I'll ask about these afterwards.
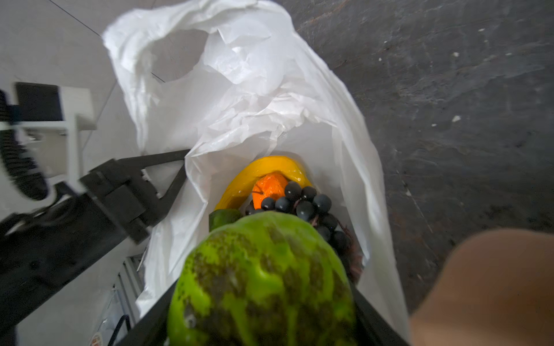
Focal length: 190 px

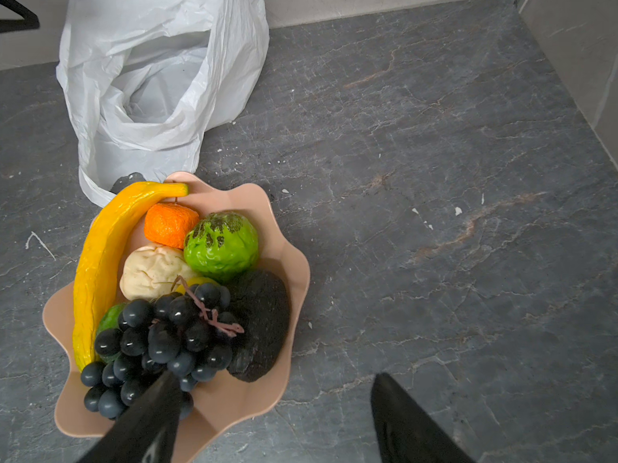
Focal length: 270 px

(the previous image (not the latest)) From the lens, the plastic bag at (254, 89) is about one hundred sixty-four millimetres away.
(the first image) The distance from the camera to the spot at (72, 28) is three hundred eighty-one millimetres.
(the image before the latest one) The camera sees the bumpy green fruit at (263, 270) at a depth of sixty-one millimetres.
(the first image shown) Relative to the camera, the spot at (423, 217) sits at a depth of one hundred seventy-five millimetres.
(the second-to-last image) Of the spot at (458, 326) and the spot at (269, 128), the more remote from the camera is the spot at (269, 128).
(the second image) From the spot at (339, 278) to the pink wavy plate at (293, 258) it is seventy-seven millimetres.
